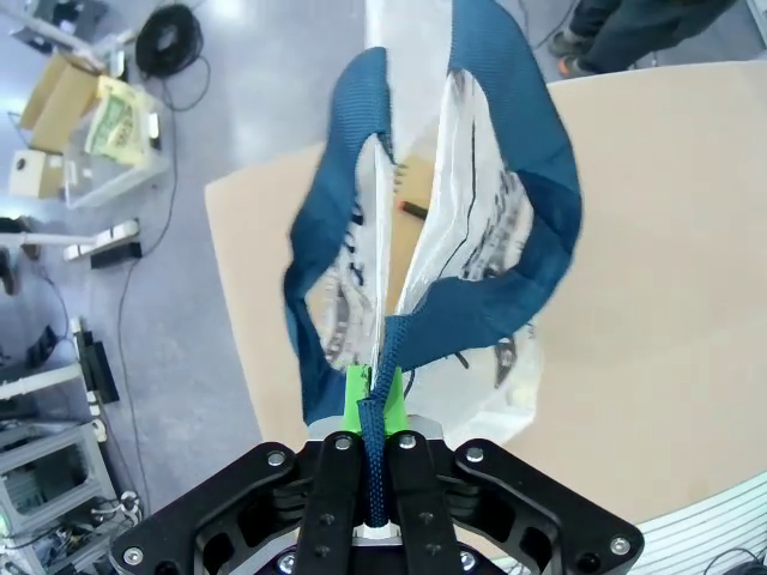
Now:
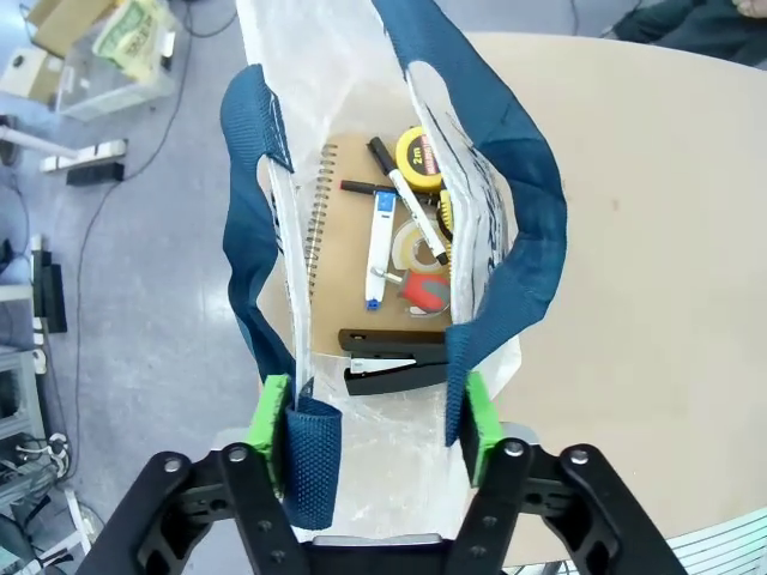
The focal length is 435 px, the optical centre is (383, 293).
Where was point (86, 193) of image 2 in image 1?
[111, 273]
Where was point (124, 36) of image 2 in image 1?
[110, 130]
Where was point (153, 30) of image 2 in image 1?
[136, 118]
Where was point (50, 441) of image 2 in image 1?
[122, 499]
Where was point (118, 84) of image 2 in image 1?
[116, 171]
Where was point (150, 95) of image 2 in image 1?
[148, 174]
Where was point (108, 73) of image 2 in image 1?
[106, 162]
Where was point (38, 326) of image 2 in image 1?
[93, 399]
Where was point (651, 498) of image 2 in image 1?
[605, 489]
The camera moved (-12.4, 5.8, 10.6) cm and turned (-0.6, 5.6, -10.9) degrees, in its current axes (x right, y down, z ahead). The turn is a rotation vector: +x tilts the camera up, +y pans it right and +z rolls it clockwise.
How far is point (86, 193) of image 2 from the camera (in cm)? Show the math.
Same point in image 1: (111, 273)
Lens distortion: too large to triangulate
Estimated depth ≈ 143.3 cm
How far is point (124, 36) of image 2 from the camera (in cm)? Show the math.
Same point in image 1: (110, 130)
Lens distortion: too large to triangulate
Estimated depth ≈ 105.1 cm
